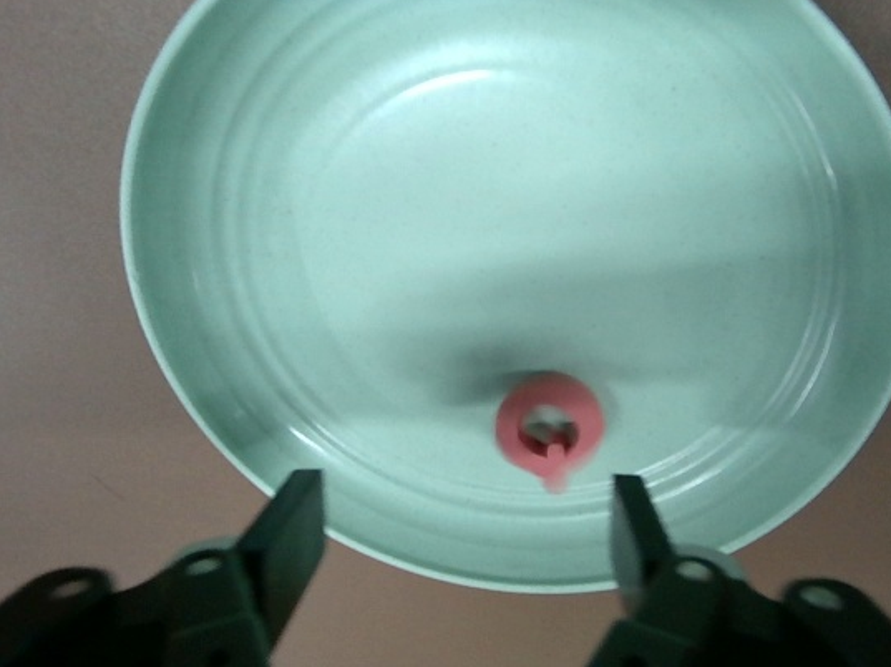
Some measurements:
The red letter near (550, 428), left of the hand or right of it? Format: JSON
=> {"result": "right"}
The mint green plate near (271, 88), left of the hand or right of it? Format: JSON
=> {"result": "left"}
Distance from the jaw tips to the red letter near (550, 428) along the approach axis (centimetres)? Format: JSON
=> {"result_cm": 3.7}
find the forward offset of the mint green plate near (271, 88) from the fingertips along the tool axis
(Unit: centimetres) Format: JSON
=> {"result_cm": 0.6}
